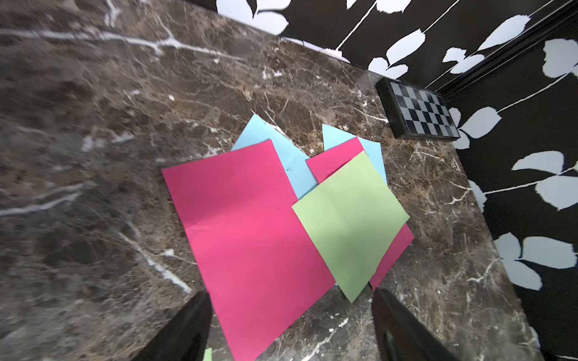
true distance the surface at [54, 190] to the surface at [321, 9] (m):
0.471
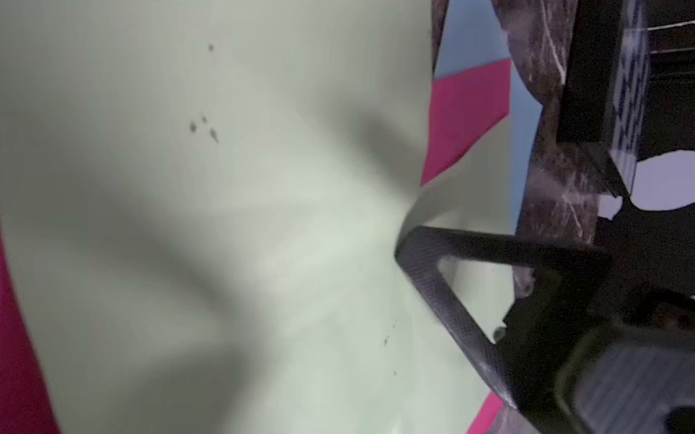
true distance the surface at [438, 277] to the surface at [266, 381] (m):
0.079
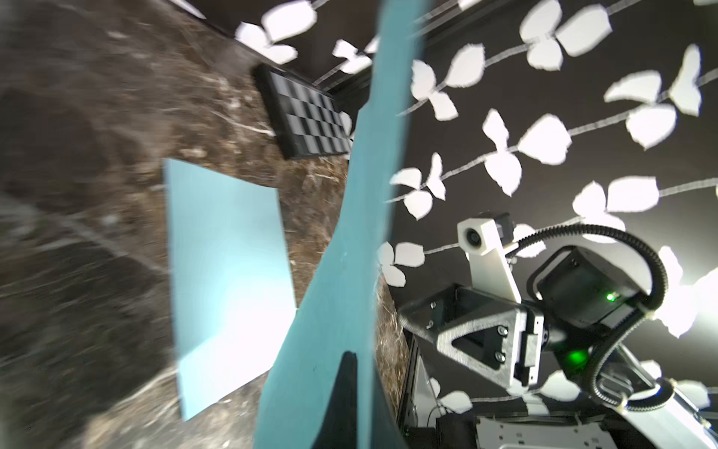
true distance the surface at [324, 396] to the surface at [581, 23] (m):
0.830
